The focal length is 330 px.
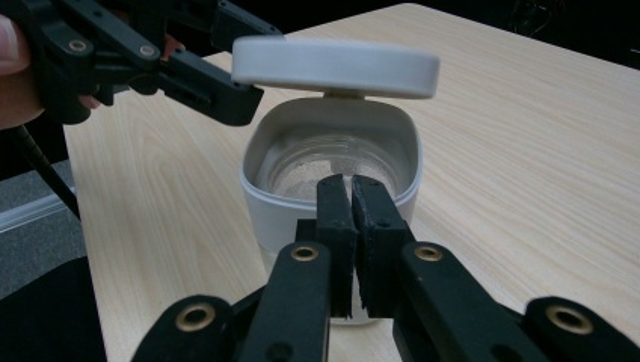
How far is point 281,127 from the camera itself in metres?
0.169

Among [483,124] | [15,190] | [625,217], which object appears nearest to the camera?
[625,217]

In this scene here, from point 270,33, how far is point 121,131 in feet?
0.814

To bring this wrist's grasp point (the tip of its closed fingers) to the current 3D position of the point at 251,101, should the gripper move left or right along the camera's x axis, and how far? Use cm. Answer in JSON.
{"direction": "left", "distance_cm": 3.9}

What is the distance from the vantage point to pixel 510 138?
0.308m

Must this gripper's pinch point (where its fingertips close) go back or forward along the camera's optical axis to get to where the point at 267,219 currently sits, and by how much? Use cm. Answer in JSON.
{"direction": "forward", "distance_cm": 2.2}

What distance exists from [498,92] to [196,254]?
35.4 cm

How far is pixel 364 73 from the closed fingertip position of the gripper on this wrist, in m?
0.052

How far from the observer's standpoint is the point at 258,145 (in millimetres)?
160

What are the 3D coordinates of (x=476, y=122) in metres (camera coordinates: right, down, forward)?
(0.157, -0.058, 0.327)

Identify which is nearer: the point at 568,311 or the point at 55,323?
the point at 568,311

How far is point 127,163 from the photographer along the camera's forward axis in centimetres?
30.0

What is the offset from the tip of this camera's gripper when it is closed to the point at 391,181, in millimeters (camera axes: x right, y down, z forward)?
(28, -6, 54)

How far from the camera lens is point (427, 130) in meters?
0.320

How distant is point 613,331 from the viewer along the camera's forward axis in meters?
0.051

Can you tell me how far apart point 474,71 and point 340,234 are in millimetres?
409

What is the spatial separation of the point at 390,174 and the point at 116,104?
1.154ft

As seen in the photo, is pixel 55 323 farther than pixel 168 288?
Yes

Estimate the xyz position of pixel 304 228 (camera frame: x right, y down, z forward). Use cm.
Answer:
(-0.4, 1.3, 9.0)

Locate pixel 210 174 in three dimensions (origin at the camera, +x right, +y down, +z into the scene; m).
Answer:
(-0.095, -0.006, 0.285)

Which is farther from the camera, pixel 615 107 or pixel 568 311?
pixel 615 107

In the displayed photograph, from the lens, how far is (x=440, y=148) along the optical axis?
0.985ft

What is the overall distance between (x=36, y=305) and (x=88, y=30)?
0.271 metres

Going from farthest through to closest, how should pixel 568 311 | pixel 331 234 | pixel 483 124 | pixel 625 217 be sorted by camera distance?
pixel 483 124 → pixel 625 217 → pixel 331 234 → pixel 568 311

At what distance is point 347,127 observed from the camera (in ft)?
0.566

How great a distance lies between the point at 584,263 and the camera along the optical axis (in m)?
0.210

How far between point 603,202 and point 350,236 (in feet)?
0.881
